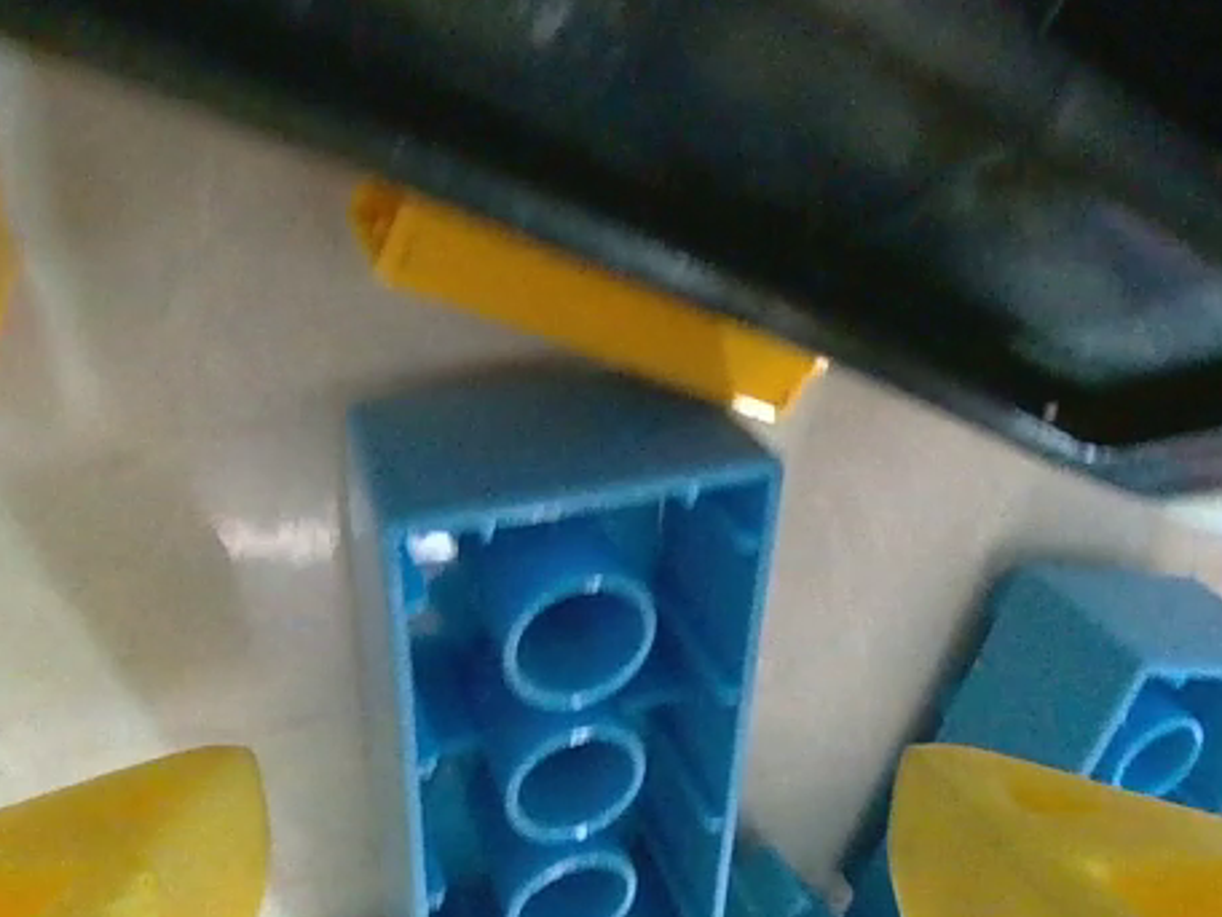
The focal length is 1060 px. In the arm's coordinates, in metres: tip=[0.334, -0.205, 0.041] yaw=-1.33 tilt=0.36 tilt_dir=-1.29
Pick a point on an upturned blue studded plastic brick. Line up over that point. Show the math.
Upturned blue studded plastic brick: pixel (566, 668)
Spot straight below the gripper: (577, 794)
Offset right in the image ≈ -0.001 m
Offset up in the image ≈ 0.014 m
Image right, in the arm's axes = (cos(yaw), sin(yaw)) = (cos(-1.33), sin(-1.33)) = (0.238, -0.971)
Image up, in the arm's axes = (-sin(yaw), cos(yaw)) = (0.971, 0.238)
Move = offset right × image right + offset up × image up = -0.001 × (0.238, -0.971) + 0.014 × (0.971, 0.238) = (0.013, 0.004) m
Target = tip + move = (0.334, -0.205) + (0.013, 0.004) = (0.347, -0.201) m
Length of the move = √(0.013² + 0.004²) = 0.014 m
Already lined up (within 0.02 m)? 0.014 < 0.02, so yes
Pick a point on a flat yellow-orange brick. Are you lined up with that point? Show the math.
Flat yellow-orange brick: pixel (561, 301)
Spot straight below the gripper: (577, 794)
Offset right in the image ≈ 0.001 m
Offset up in the image ≈ 0.045 m
Image right, in the arm's axes = (cos(yaw), sin(yaw)) = (cos(-1.33), sin(-1.33)) = (0.238, -0.971)
Image up, in the arm's axes = (-sin(yaw), cos(yaw)) = (0.971, 0.238)
Move = offset right × image right + offset up × image up = 0.001 × (0.238, -0.971) + 0.045 × (0.971, 0.238) = (0.044, 0.010) m
Target = tip + move = (0.334, -0.205) + (0.044, 0.010) = (0.378, -0.195) m
Length of the move = √(0.044² + 0.010²) = 0.045 m
Lined up (within 0.02 m)? 0.045 ≥ 0.02, so no
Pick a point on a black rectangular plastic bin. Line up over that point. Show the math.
Black rectangular plastic bin: pixel (668, 52)
Spot straight below the gripper: (577, 794)
Offset right in the image ≈ -0.003 m
Offset up in the image ≈ 0.066 m
Image right, in the arm's axes = (cos(yaw), sin(yaw)) = (cos(-1.33), sin(-1.33)) = (0.238, -0.971)
Image up, in the arm's axes = (-sin(yaw), cos(yaw)) = (0.971, 0.238)
Move = offset right × image right + offset up × image up = -0.003 × (0.238, -0.971) + 0.066 × (0.971, 0.238) = (0.063, 0.019) m
Target = tip + move = (0.334, -0.205) + (0.063, 0.019) = (0.397, -0.186) m
Length of the move = √(0.063² + 0.019²) = 0.066 m
Already lined up (within 0.02 m)? 0.066 ≥ 0.02, so no
